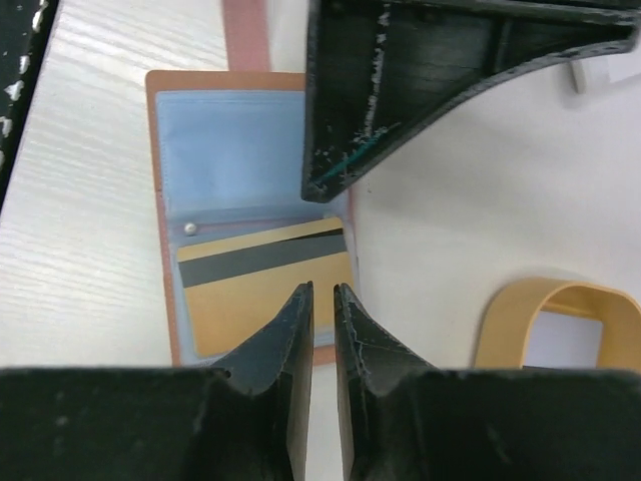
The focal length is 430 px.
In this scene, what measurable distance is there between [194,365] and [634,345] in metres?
0.270

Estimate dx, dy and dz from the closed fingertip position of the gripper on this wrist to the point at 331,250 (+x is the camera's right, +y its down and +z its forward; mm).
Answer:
(5, -12, 82)

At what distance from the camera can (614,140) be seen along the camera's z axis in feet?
1.006

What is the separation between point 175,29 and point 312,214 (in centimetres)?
11.5

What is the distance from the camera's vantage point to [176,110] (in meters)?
0.214

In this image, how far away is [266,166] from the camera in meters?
0.224

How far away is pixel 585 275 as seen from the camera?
30.4 cm

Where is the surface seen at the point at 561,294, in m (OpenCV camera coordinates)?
(0.155, 0.034, 0.274)

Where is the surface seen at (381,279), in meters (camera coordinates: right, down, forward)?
(0.036, 0.023, 0.255)

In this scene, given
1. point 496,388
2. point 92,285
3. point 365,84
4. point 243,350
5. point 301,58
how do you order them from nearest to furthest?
point 496,388, point 243,350, point 365,84, point 92,285, point 301,58

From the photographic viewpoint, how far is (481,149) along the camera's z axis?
0.894ft

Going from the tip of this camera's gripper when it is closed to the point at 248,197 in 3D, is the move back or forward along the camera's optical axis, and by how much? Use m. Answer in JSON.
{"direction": "forward", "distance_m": 0.072}

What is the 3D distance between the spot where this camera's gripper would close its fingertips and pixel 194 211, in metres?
0.096

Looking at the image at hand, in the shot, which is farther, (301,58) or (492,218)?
(492,218)

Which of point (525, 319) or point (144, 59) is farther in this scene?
point (525, 319)

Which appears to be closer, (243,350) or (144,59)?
(243,350)

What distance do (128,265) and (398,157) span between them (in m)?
0.158

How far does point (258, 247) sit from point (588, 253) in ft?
0.780

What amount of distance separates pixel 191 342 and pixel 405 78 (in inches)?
6.10

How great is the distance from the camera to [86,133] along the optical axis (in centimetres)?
20.5

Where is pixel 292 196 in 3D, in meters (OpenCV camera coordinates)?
(-0.014, -0.023, 0.229)

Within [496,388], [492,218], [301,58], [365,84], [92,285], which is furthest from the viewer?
[492,218]

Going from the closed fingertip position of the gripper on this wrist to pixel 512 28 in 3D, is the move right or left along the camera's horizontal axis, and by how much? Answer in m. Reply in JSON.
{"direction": "right", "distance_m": 0.058}

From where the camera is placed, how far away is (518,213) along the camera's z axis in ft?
0.929

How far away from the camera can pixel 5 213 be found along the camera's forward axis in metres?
0.197

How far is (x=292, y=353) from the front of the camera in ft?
0.287

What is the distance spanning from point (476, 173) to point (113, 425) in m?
0.272
